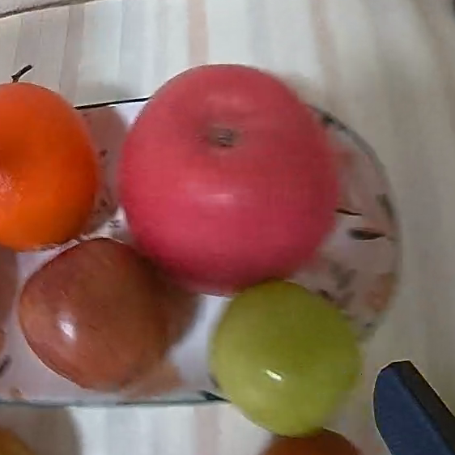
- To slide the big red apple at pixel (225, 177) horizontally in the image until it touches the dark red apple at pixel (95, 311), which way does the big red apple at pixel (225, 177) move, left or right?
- left
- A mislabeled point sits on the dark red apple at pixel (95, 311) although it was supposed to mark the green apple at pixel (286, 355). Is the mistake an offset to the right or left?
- left
